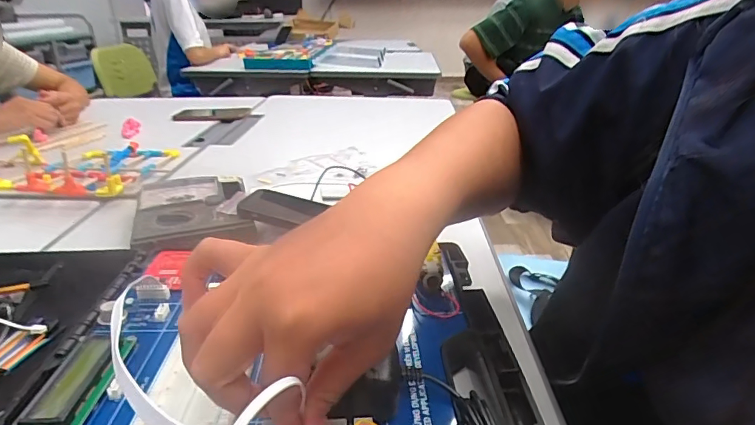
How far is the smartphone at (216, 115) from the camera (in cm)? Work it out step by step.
Opposite edges: (172, 116), (250, 114)
Actual size across the view ≈ 17.8 cm
Size in pixels = √((250 - 172)² + (116 - 114)²) = 78 px
Focal length ≈ 460 px
Distance = focal length · actual size / size in pixels = 460 · 17.8 / 78 = 105.0 cm
